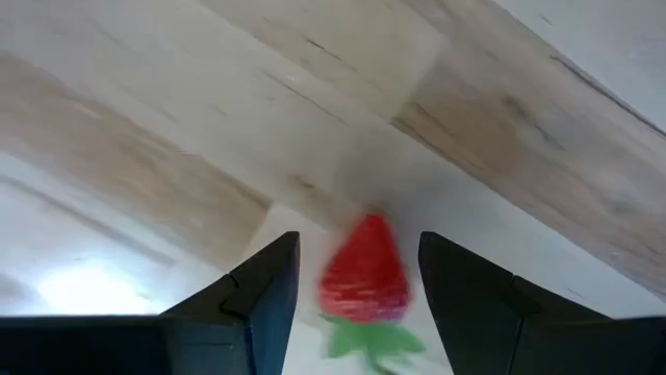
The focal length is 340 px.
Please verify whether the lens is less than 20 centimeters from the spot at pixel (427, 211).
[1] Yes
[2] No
1
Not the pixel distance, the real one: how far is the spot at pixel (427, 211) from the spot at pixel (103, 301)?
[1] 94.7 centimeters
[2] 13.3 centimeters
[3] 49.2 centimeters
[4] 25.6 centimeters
2
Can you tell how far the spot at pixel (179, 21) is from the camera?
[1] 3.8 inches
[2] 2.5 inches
1
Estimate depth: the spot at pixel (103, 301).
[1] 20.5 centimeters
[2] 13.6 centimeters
2
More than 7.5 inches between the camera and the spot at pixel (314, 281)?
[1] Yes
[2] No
2
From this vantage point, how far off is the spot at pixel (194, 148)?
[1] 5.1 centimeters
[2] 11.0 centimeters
2
